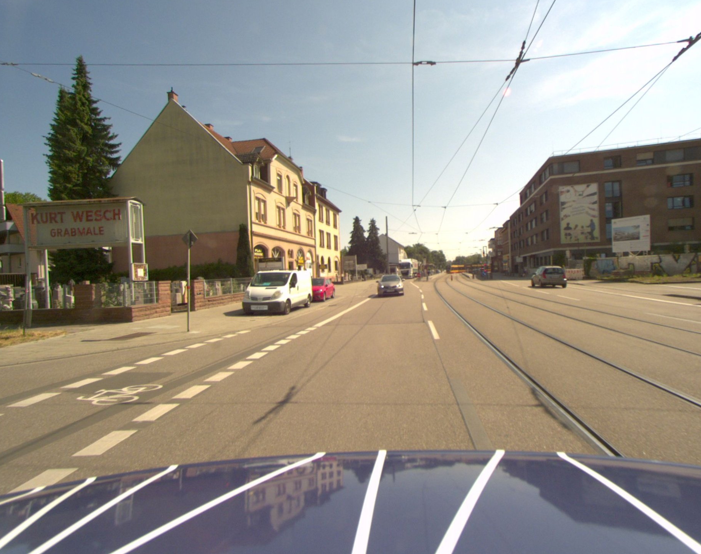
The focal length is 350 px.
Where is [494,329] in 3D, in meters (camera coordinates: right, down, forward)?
(3.86, 1.39, 8.94)

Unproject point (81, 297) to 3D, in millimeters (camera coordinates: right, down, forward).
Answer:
(-9076, 712, 12806)

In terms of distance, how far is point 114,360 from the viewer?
8033 mm

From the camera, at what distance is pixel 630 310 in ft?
36.2

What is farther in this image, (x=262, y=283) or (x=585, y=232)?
(x=585, y=232)

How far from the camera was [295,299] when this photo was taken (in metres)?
16.2

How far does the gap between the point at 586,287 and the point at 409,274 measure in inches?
1713

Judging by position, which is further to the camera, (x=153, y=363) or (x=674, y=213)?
(x=674, y=213)

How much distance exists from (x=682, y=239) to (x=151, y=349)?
2343 inches

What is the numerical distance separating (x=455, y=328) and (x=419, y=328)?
3.38 feet

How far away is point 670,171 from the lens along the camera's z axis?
42.4 meters

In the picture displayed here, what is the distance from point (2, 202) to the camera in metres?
13.7

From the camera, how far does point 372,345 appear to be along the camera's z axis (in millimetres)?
8141

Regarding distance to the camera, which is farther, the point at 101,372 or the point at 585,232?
the point at 585,232

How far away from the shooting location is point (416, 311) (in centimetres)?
1378

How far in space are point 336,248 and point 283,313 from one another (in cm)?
3811

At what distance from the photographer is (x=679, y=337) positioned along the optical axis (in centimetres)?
686

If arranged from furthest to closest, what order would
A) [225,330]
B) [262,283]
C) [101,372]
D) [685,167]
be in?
[685,167], [262,283], [225,330], [101,372]

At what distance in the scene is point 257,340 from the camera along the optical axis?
9689 millimetres

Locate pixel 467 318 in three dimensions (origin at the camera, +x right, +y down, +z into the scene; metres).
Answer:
(3.93, 1.37, 11.29)

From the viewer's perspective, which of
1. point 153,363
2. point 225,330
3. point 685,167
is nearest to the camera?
point 153,363

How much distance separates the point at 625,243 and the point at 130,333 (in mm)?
36004

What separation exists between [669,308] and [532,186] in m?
58.5
